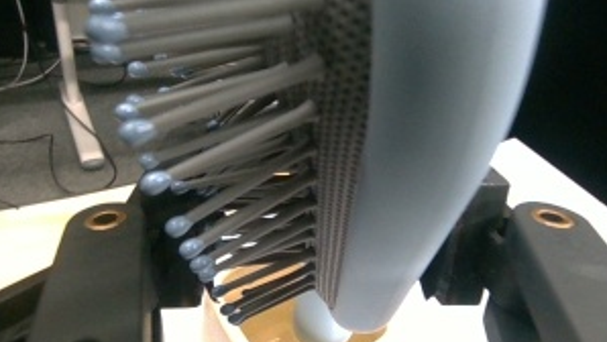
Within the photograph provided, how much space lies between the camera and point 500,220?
88 millimetres

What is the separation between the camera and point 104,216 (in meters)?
0.080

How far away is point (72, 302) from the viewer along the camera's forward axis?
0.058 meters

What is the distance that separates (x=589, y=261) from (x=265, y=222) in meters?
0.053

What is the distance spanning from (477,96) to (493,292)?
52 millimetres

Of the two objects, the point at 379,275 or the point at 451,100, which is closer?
the point at 451,100

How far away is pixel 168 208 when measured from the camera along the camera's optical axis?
0.268ft

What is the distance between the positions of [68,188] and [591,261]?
4.619 feet

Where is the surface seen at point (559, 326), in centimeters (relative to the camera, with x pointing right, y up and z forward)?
(3.4, -2.1, 6.0)

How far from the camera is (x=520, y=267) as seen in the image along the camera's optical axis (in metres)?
0.076

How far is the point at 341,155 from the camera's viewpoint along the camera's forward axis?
2.44 inches

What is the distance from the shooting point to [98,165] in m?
1.345

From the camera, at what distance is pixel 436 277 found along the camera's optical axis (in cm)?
9.5

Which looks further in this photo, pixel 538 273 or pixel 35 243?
pixel 35 243

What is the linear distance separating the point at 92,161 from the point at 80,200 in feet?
3.369

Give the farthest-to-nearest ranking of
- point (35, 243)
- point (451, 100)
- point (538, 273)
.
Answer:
point (35, 243) → point (538, 273) → point (451, 100)

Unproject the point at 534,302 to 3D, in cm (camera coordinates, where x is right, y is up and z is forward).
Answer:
(3.5, -2.0, 6.9)

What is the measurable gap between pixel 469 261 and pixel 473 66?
56 mm

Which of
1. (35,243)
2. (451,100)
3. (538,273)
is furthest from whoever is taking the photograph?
(35,243)

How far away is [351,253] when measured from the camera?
0.072 meters

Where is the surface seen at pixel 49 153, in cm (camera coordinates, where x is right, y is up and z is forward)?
(-80.6, 5.5, 136.4)

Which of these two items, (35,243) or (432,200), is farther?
(35,243)

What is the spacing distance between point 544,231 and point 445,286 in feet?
0.080
